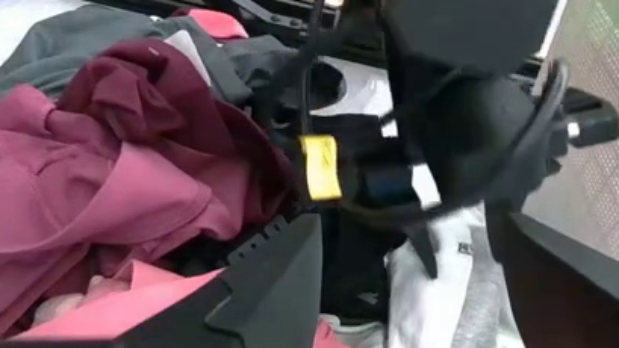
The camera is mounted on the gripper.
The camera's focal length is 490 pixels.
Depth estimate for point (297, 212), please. 0.308 m
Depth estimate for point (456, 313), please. 0.296 m
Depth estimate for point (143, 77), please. 0.270 m
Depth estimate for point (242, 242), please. 0.287 m
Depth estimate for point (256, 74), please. 0.396 m
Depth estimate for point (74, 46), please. 0.391 m
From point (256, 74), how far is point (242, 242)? 0.160 m
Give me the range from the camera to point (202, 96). 0.290 m
